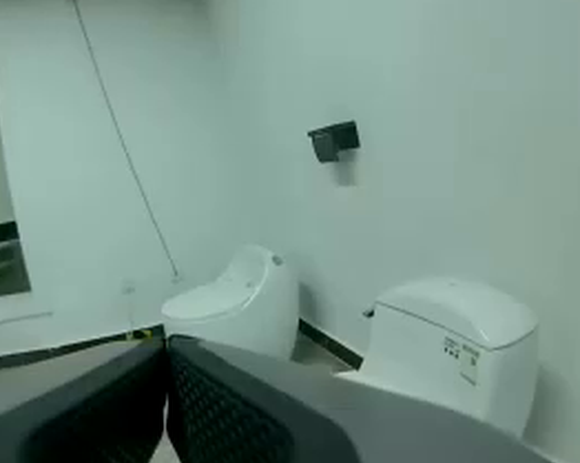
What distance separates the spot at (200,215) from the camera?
Around 2147 millimeters.
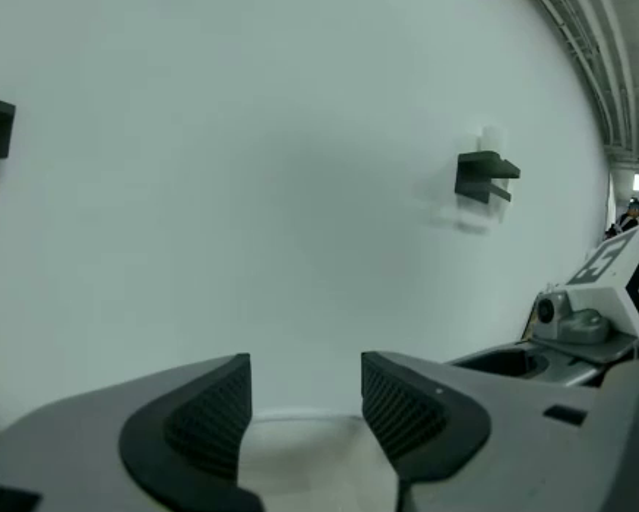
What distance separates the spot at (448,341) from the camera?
Around 620 millimeters.
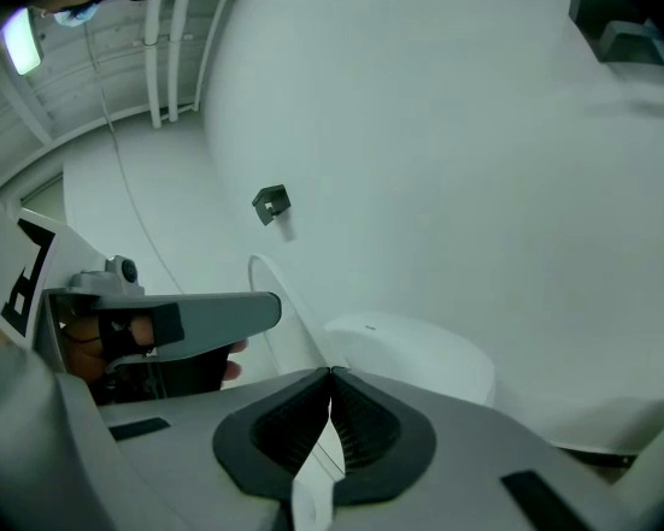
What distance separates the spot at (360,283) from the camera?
Around 628 millimeters.
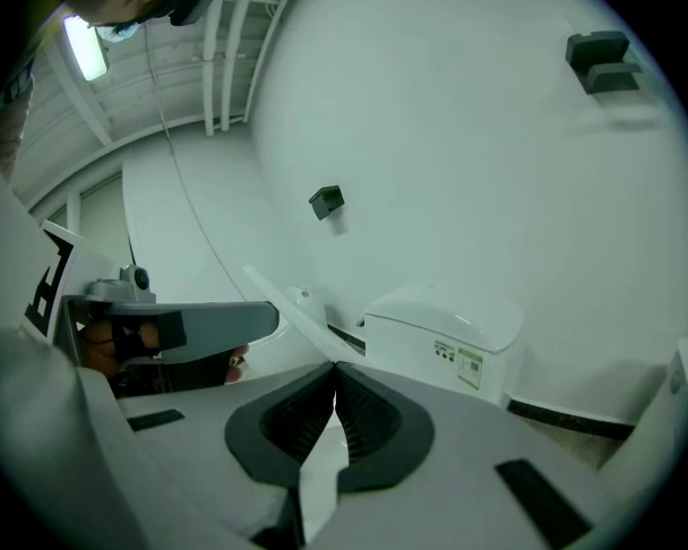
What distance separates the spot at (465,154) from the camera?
Around 362 millimeters.
